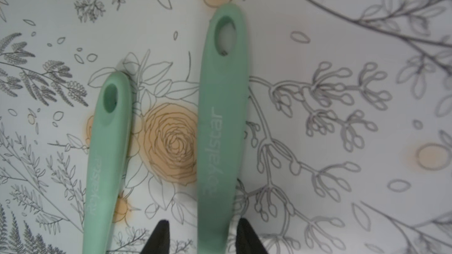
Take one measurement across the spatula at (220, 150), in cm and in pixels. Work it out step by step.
Physical size ≈ 1.9 cm
Endpoints: (197, 149), (242, 152)
Size in the image = √((242 − 197)² + (152 − 149)²) = 45 px
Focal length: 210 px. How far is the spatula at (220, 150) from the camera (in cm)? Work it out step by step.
Depth = focal length × physical size ÷ size in the image = 210 × 1.9 ÷ 45 = 8.9 cm
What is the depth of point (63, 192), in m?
0.135
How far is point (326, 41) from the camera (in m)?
0.075
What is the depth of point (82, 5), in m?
0.104
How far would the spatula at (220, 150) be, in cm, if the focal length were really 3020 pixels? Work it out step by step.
Depth = focal length × physical size ÷ size in the image = 3020 × 1.9 ÷ 45 = 127.5 cm
